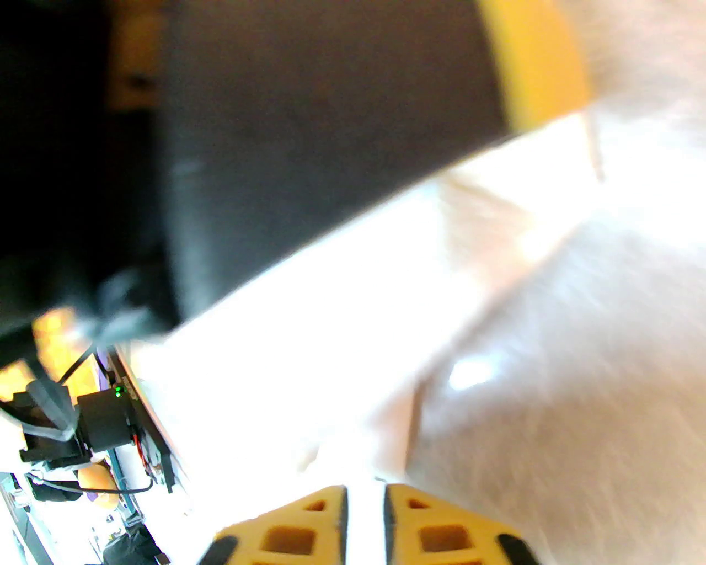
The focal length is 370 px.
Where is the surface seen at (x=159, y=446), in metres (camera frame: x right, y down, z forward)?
(-0.170, 0.120, 0.262)

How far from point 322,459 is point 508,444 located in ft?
0.224

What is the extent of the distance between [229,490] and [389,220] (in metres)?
0.180

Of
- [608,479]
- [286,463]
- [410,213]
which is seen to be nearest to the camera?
[608,479]

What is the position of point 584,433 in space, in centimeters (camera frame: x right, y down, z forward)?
(4.7, 2.7, 6.3)

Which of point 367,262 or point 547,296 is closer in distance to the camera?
point 547,296

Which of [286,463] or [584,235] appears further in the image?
[286,463]

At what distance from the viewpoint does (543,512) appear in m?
0.069

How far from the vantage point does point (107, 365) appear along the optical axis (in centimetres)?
38.1

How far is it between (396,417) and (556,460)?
4.4 centimetres

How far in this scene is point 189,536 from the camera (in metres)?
0.302

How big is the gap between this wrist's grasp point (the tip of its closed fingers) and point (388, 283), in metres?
0.054

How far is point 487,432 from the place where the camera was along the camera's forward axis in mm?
78

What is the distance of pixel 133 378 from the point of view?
1.004 ft

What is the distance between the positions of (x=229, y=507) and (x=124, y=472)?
0.619 meters

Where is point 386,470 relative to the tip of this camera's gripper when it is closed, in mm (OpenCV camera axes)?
(6, 0, 11)

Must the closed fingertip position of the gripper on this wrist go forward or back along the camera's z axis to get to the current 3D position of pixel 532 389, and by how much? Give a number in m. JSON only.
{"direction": "back", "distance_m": 0.019}

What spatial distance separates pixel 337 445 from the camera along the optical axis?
0.114 metres

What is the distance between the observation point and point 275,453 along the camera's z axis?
0.140 meters

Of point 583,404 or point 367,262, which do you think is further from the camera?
point 367,262

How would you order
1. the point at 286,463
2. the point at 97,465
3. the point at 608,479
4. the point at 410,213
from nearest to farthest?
the point at 608,479 < the point at 410,213 < the point at 286,463 < the point at 97,465

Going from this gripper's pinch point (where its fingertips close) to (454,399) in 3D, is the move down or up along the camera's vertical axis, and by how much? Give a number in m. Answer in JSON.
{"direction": "up", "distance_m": 0.026}

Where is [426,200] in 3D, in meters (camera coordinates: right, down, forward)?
(0.015, -0.024, 0.082)

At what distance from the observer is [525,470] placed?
0.072m

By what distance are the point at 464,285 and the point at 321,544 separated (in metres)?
0.062

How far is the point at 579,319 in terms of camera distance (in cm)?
6.2
